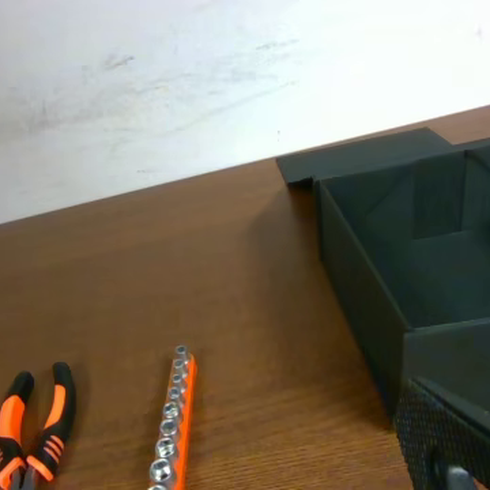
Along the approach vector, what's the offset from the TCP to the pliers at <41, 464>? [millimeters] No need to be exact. Around 112 mm.
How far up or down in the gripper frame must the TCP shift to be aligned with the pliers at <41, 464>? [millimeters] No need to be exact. 167 mm down.
